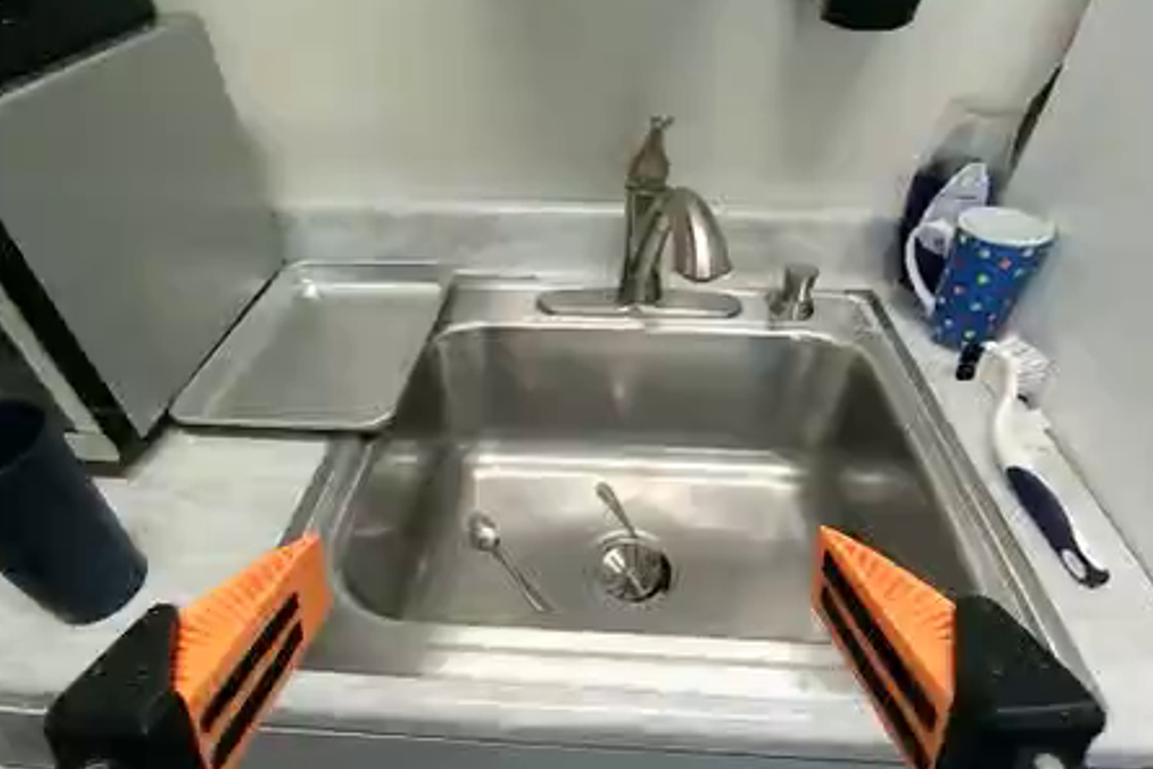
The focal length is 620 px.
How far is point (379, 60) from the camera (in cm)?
72.6
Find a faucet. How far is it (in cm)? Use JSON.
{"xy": [682, 223], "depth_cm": 54.5}
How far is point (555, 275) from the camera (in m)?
0.85
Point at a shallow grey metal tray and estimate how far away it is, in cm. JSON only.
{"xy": [319, 356], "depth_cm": 72.8}
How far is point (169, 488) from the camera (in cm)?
58.6
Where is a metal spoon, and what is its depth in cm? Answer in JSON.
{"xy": [480, 529], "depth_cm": 79.1}
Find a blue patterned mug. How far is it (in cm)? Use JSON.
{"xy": [998, 244], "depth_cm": 62.8}
